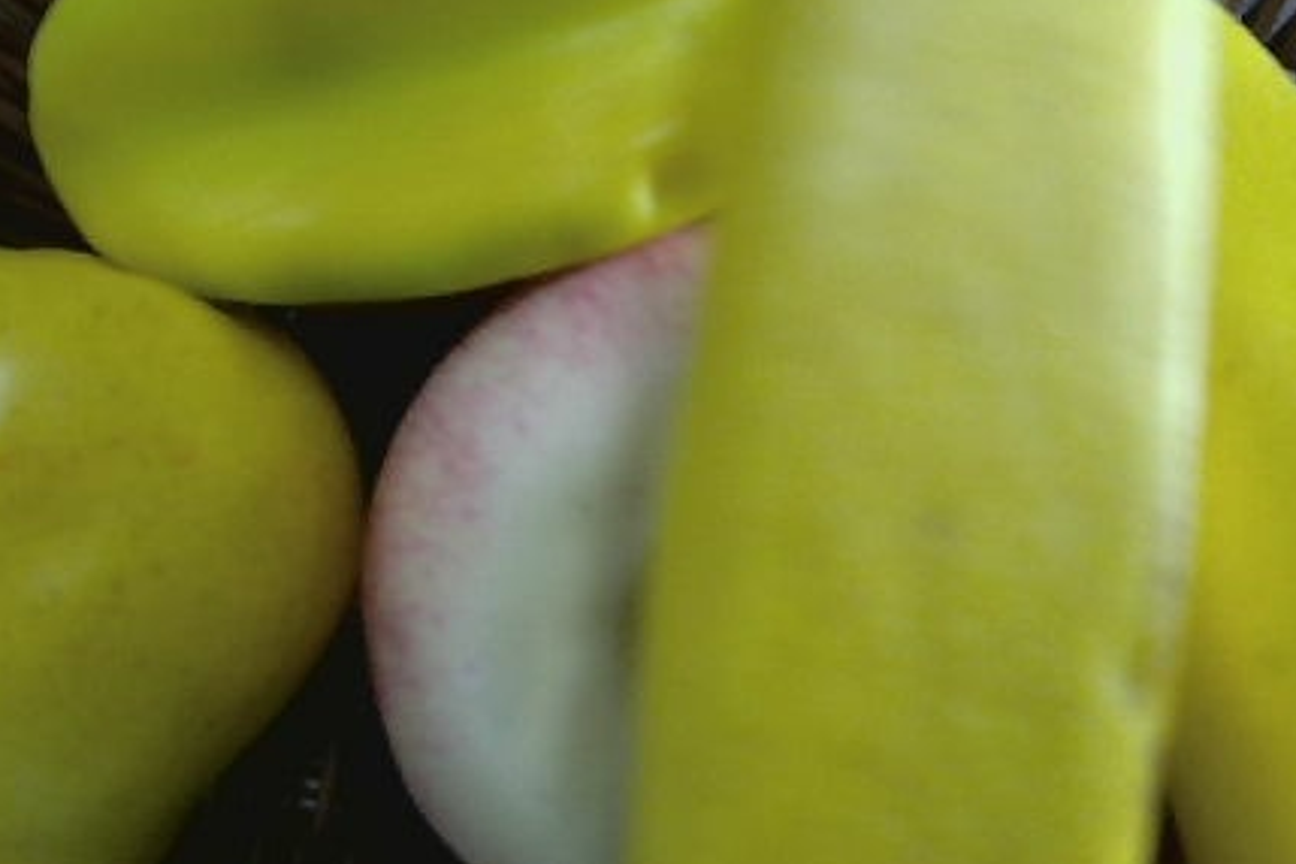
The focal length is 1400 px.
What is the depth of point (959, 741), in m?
0.108
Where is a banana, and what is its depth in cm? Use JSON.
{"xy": [913, 617], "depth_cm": 11.0}
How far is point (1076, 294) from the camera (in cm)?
11.3
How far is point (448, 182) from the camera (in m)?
0.138
